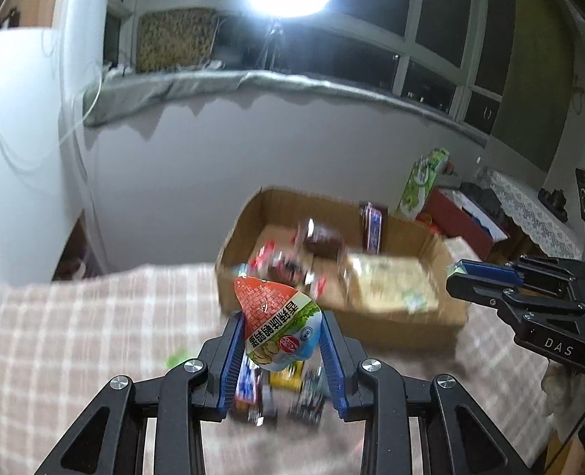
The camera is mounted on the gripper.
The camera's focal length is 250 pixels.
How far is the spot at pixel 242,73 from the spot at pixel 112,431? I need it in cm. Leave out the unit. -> 65.1
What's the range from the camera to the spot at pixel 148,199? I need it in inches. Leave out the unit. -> 24.1
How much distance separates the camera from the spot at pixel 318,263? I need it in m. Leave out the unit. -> 0.321
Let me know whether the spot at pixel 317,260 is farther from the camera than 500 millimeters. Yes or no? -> No.
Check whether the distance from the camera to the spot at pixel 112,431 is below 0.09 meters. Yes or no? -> Yes.
